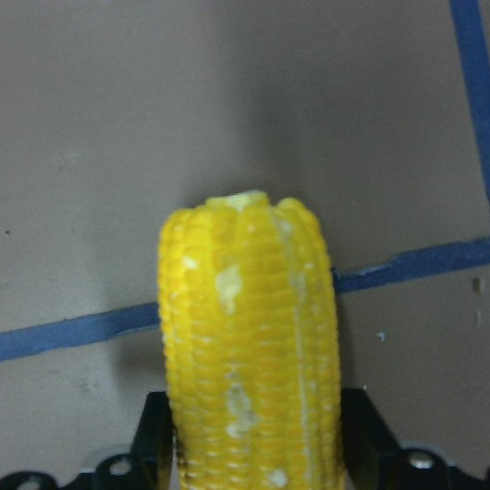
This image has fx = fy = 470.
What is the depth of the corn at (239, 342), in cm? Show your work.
Physical size ≈ 4.9 cm
Endpoints: (165, 347), (336, 337)
Size in pixels = √((336 - 165)² + (347 - 337)²) = 171 px
Depth = focal length · physical size / size in pixels = 470 · 4.9 / 171 = 13.5 cm
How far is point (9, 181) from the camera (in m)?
0.181
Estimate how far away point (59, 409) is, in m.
0.186
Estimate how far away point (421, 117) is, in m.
0.174
